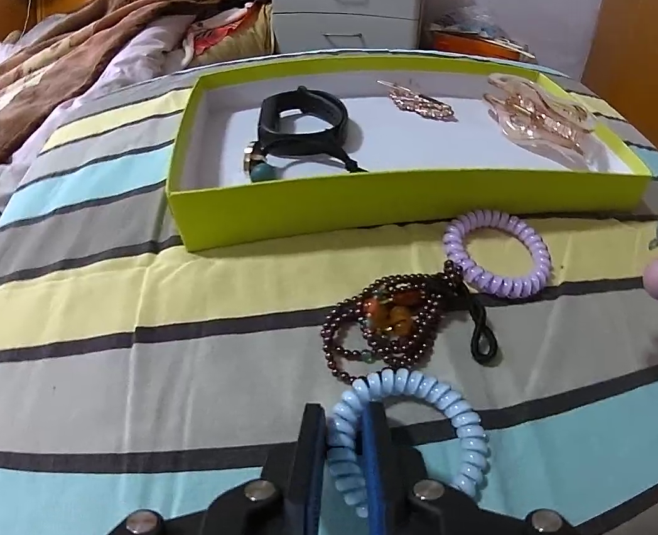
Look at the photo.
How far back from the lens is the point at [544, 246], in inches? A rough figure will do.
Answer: 7
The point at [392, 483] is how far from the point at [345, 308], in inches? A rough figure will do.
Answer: 3
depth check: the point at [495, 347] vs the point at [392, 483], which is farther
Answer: point at [495, 347]
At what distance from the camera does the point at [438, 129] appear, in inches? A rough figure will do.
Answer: 9
